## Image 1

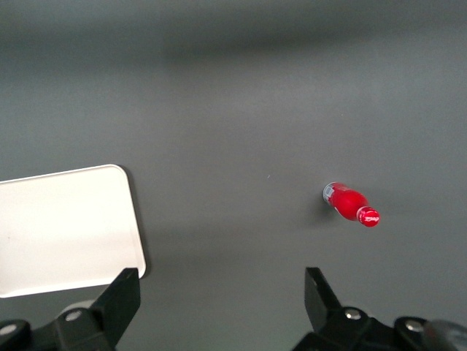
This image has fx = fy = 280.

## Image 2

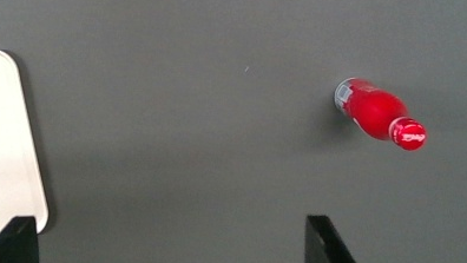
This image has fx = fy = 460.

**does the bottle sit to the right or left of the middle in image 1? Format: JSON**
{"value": "right"}

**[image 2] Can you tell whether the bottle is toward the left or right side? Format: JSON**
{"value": "right"}

